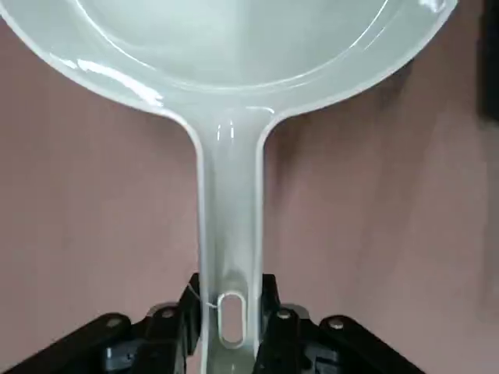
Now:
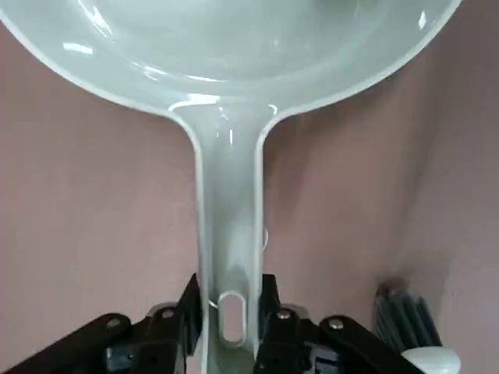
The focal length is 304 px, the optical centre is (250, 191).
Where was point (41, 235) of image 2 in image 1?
out of view
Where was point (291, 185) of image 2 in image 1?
out of view
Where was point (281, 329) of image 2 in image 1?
on the gripper
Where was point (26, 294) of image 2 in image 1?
out of view
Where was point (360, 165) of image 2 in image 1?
out of view
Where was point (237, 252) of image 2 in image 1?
moved
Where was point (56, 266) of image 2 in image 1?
out of view
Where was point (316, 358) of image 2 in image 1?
on the gripper
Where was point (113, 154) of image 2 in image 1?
out of view
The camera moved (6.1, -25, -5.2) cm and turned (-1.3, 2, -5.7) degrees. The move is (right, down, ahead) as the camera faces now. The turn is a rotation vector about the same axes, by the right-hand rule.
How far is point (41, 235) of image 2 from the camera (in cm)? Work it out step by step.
Same point in image 1: out of view, so can't triangulate
Estimated depth ~ 22.1 cm
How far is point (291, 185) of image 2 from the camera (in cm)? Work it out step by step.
Same point in image 1: out of view, so can't triangulate
Estimated depth ~ 20.6 cm
